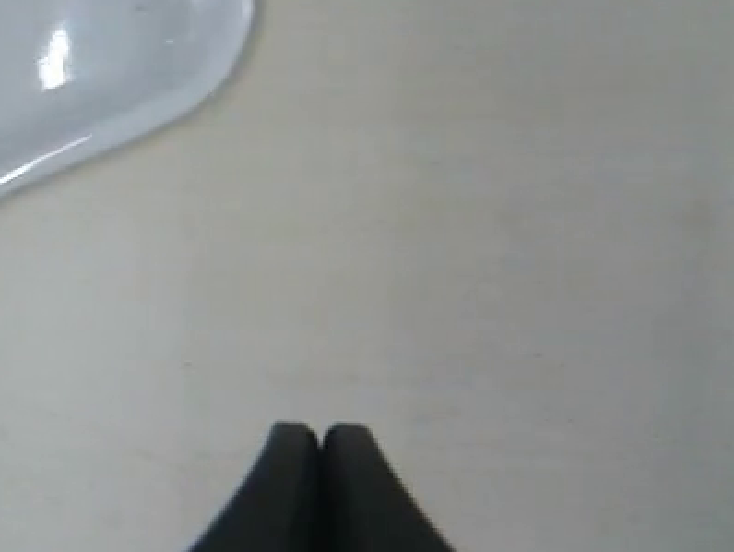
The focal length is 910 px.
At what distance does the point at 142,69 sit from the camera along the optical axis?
9.05 inches

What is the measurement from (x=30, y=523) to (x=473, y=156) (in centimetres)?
15.4

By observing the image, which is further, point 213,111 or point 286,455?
point 213,111

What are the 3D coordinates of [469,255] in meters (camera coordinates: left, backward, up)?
(-0.027, -0.247, 0.005)

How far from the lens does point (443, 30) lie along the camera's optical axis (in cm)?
24.3

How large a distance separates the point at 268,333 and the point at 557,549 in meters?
0.099

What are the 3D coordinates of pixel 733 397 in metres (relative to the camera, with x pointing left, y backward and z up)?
(-0.099, -0.258, -0.033)

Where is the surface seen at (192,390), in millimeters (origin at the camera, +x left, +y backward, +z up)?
(47, -241, -31)

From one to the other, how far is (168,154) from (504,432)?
0.117 metres

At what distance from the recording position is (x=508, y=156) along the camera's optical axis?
0.810 feet

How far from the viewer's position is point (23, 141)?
0.746 feet

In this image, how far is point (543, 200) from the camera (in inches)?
9.80

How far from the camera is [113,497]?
0.792ft

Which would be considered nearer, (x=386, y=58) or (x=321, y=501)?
(x=321, y=501)

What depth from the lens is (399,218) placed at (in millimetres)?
245

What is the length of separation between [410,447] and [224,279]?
0.068m

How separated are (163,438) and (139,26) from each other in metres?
0.108

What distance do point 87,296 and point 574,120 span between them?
13.8cm

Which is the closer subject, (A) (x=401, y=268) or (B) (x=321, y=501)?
(B) (x=321, y=501)

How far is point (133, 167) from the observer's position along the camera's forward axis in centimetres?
23.5

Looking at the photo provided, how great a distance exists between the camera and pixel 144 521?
24.3 centimetres
